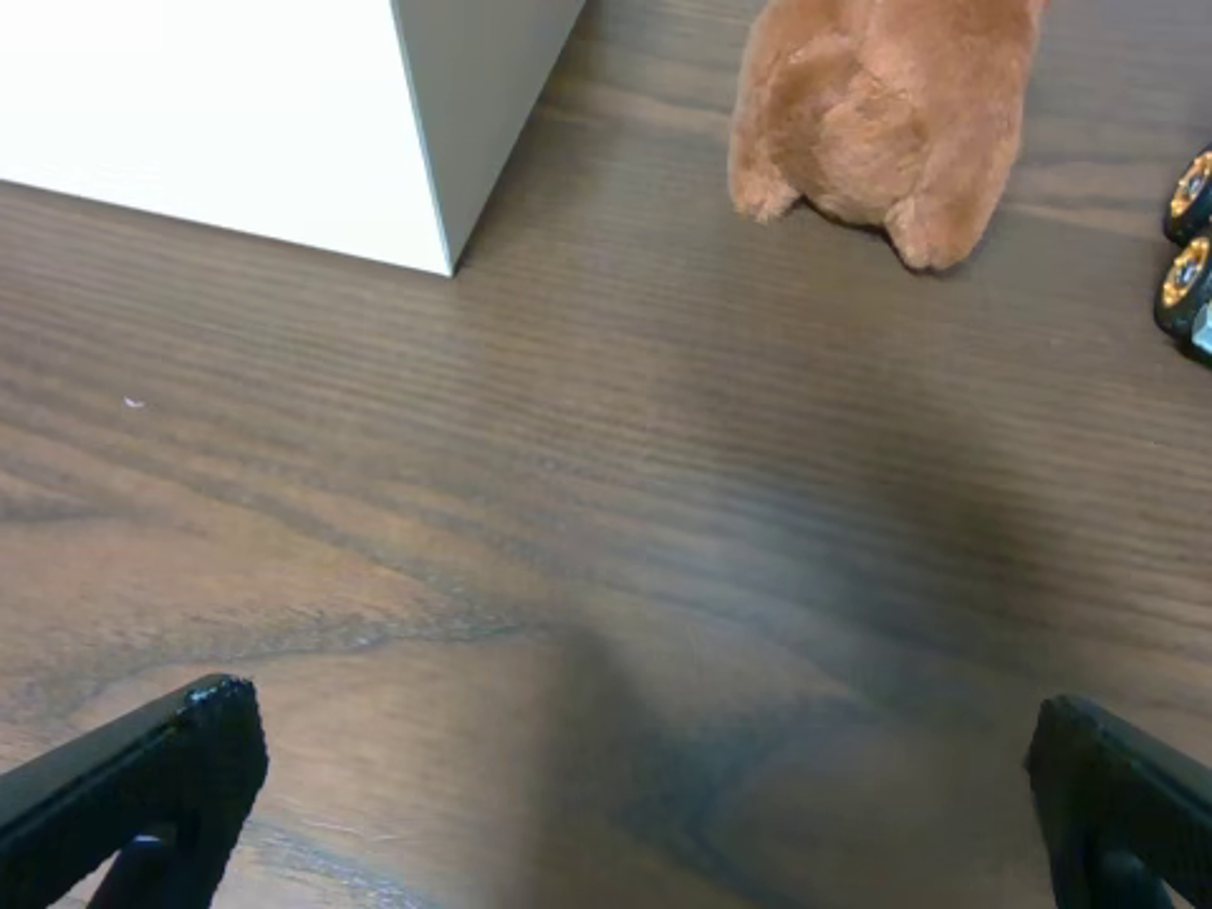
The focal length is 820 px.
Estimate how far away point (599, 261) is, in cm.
25.8
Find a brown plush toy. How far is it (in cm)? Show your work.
Location: (885, 79)
Edge pixels: (741, 92), (1019, 141)
Size in the image = √((1019 − 741)² + (141 − 92)²) = 282 px
Physical size ≈ 8.1 cm
Distance = focal length × physical size / size in the image = 820 × 8.1 / 282 = 23.6 cm
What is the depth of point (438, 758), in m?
0.179
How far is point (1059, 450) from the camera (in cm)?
23.0
